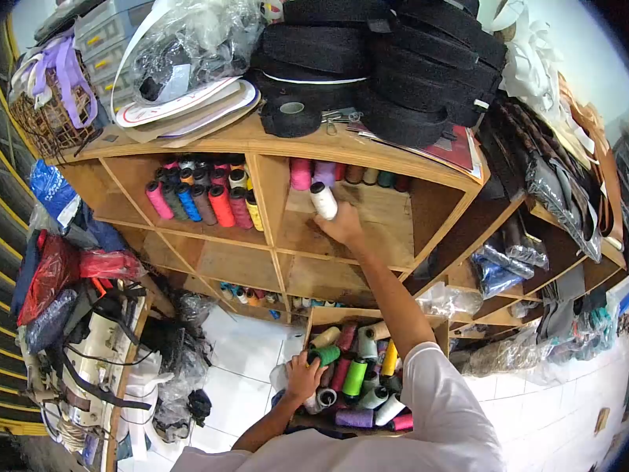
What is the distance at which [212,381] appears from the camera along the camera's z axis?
1220 millimetres

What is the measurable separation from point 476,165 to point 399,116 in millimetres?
126

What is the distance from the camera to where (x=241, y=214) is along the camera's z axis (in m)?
0.52

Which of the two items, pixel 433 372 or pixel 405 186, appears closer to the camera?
pixel 433 372

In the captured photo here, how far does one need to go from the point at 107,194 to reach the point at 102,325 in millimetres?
472

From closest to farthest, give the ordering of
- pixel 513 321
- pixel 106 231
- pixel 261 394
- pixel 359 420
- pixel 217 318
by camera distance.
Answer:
pixel 359 420
pixel 106 231
pixel 513 321
pixel 261 394
pixel 217 318

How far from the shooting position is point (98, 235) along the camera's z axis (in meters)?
0.63

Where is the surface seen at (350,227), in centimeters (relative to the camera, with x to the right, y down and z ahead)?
(7.5, -1.8, 50.7)

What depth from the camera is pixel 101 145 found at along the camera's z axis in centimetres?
31.9

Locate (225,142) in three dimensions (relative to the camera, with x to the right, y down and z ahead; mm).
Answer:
(-118, -128, 295)

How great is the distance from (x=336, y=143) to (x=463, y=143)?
195 mm

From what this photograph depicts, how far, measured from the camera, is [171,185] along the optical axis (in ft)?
1.59

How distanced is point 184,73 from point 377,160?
279mm

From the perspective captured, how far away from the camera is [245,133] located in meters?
0.29

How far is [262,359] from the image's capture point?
4.362ft

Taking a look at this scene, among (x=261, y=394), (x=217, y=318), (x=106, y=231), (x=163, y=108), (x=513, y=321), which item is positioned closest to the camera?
(x=163, y=108)

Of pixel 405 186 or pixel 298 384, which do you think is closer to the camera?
pixel 298 384

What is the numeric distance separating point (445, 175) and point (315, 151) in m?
0.18

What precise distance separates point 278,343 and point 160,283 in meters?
0.80

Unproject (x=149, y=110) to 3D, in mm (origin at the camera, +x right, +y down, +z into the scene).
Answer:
(-222, -177, 244)

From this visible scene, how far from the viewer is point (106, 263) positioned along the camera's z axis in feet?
2.19

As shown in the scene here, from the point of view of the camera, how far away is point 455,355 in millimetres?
1235
